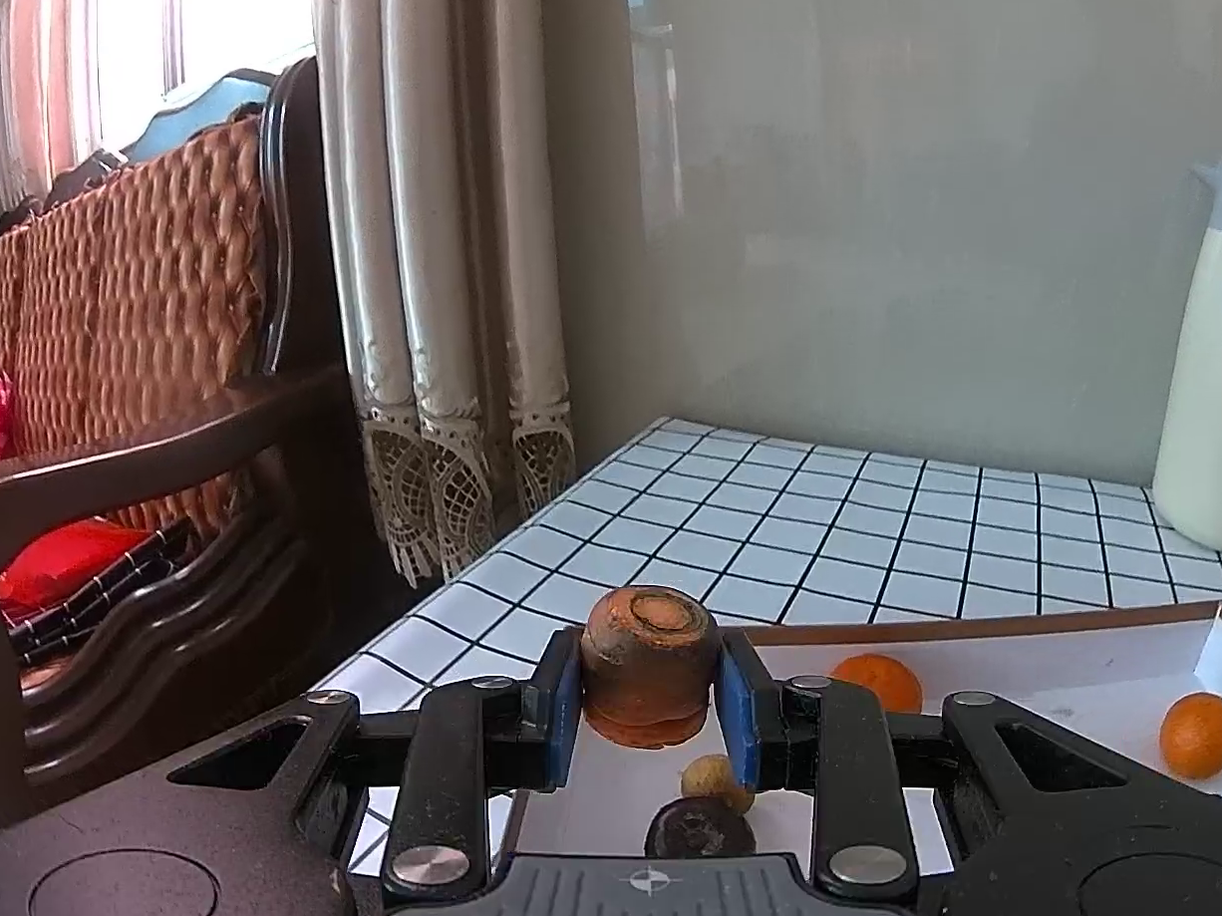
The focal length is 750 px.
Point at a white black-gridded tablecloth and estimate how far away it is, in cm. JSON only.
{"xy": [850, 520], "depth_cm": 50.2}
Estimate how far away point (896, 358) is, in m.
0.591
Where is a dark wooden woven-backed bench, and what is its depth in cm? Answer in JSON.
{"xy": [122, 380], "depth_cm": 81.8}
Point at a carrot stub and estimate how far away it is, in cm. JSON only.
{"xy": [647, 650], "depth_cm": 13.7}
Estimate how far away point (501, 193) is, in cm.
59.6
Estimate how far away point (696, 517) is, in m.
0.516
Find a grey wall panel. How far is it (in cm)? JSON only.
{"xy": [898, 132], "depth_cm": 52.3}
